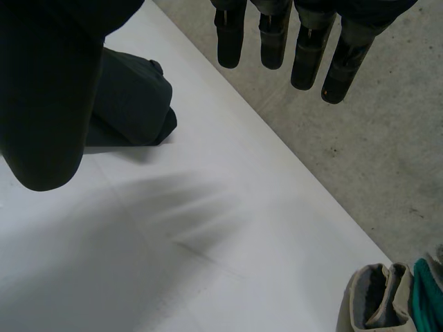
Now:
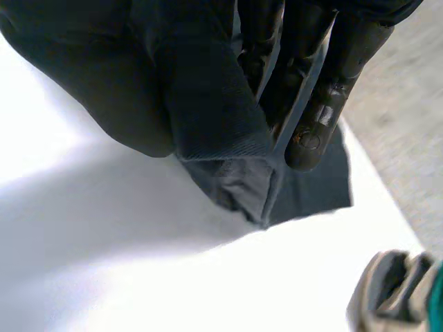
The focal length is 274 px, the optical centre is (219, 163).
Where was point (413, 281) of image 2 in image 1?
[392, 289]
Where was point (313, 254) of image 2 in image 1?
[290, 276]
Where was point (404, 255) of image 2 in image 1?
[379, 268]
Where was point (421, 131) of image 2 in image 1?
[366, 156]
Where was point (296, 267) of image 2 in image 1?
[274, 290]
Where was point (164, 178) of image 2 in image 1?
[123, 207]
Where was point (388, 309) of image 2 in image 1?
[375, 320]
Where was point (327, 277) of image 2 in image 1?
[308, 299]
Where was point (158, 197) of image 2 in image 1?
[117, 225]
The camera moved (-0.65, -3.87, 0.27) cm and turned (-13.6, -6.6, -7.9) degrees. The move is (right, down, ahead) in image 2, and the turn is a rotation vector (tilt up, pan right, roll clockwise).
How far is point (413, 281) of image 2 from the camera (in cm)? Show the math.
In image 1: (392, 289)
Lens distortion: small
Without the rotation = (392, 289) rotated by (13.6, 6.6, 7.9) degrees = (407, 247)
Parallax in y = 247 - 281 = -34 px
Pixels from centre = 247 - 163 = 84 px
Depth = (focal length × move down - pixels from centre × move ahead) / parallax = (274 × (-3.87) - 84 × 0.27) / (-34) = (-1060.38 - 22.68) / (-34) = -1083.06 / (-34) = 31.9 cm
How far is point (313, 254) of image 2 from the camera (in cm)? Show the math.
In image 1: (290, 276)
Lens distortion: small
Without the rotation = (290, 276) rotated by (13.6, 6.6, 7.9) degrees = (307, 218)
Parallax in y = 218 - 254 = -36 px
Pixels from centre = 218 - 163 = 55 px
Depth = (focal length × move down - pixels from centre × move ahead) / parallax = (274 × (-3.87) - 55 × 0.27) / (-36) = (-1060.38 - 14.85) / (-36) = -1075.23 / (-36) = 29.9 cm
